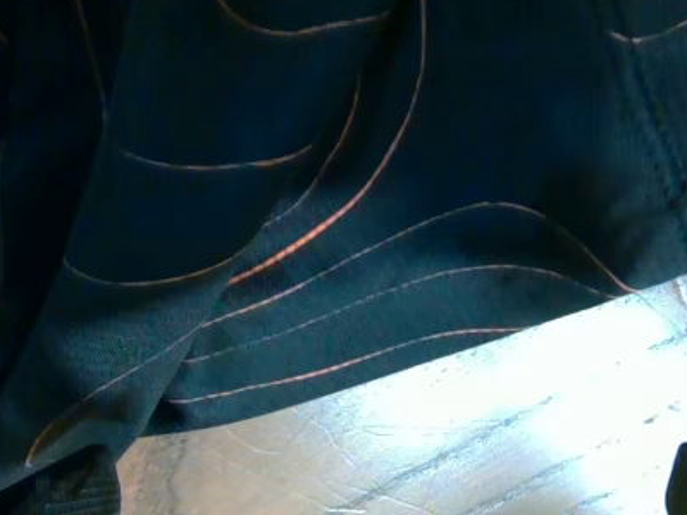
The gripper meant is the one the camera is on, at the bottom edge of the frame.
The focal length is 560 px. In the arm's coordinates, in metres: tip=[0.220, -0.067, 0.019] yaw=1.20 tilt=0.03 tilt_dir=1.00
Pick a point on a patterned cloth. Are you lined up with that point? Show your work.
Patterned cloth: at (224, 192)
Spot straight below the gripper: (384, 377)
Error right in the picture ≈ -0.023 m
Error up in the picture ≈ 0.050 m
Picture right, in the arm's axes = (cos(yaw), sin(yaw)) = (cos(1.20), sin(1.20)) = (0.362, 0.932)
Picture up, in the arm's axes = (-sin(yaw), cos(yaw)) = (-0.932, 0.362)
Move = error right × picture right + error up × picture up = -0.023 × (0.362, 0.932) + 0.050 × (-0.932, 0.362) = (-0.055, -0.003) m
New position = tip + move = (0.220, -0.067) + (-0.055, -0.003) = (0.165, -0.070) m
Length of the move = √((-0.055)² + (-0.003)²) = 0.055 m
Lined up (within 0.02 m)? 0.055 ≥ 0.02, so no
